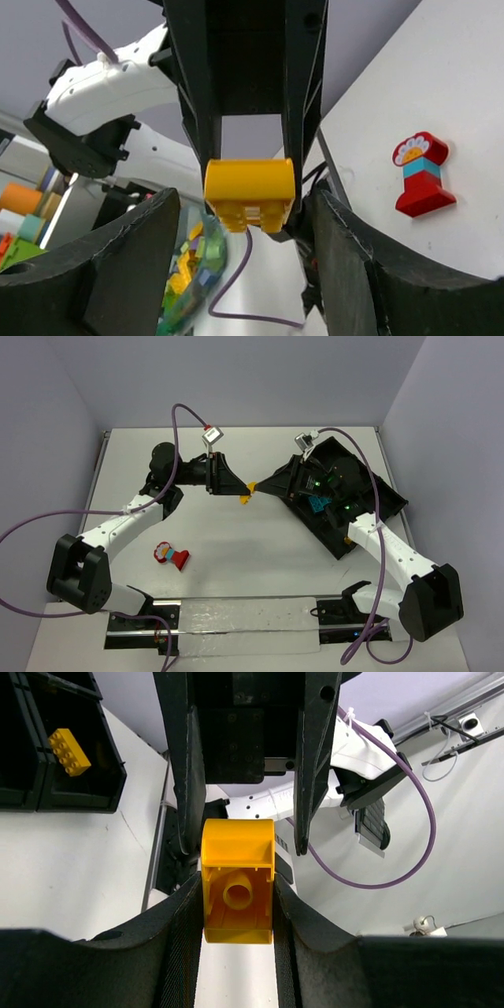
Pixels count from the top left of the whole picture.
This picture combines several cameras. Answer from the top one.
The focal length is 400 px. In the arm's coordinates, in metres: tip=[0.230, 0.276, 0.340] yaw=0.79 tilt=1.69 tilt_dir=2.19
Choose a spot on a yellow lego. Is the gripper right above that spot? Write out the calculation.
Yellow lego: pixel (249, 194)
Going straight down, the gripper lands at: (244, 196)
Error right in the image ≈ 0.007 m
Error up in the image ≈ -0.006 m
Image right, in the arm's axes = (cos(yaw), sin(yaw)) = (cos(0.79), sin(0.79)) = (0.704, 0.710)
Image up, in the arm's axes = (-sin(yaw), cos(yaw)) = (-0.710, 0.704)
Move = error right × image right + error up × image up = 0.007 × (0.704, 0.710) + (-0.006) × (-0.710, 0.704) = (0.009, 0.001) m
Goal = tip + move = (0.230, 0.276) + (0.009, 0.001) = (0.239, 0.277) m
Distance to move = √(0.009² + 0.001²) = 0.009 m
Lined up (within 0.02 m)? 0.009 < 0.02, so yes
